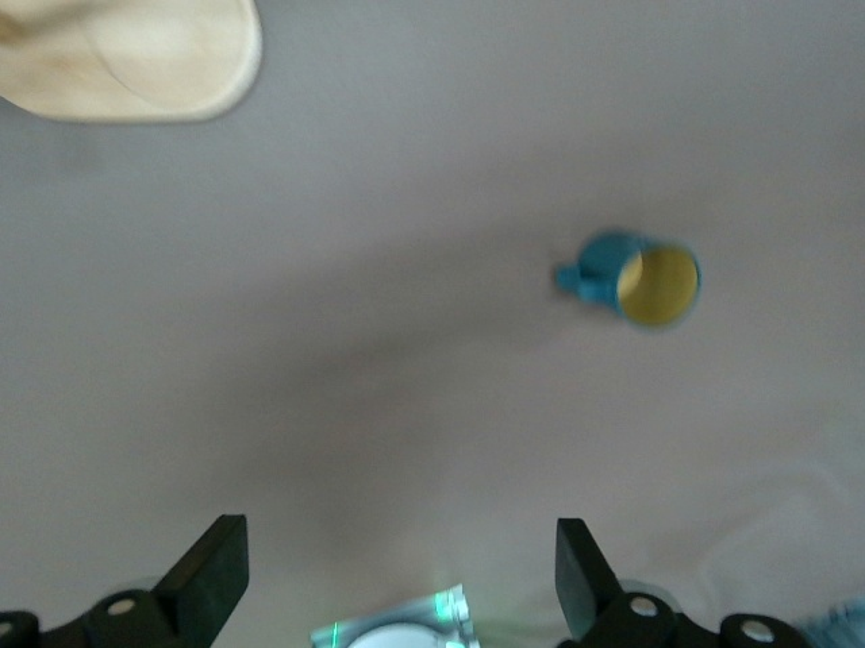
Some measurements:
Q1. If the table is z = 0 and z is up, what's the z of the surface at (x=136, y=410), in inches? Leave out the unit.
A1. 0.0

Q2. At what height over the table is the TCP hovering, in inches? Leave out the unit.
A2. 14.3

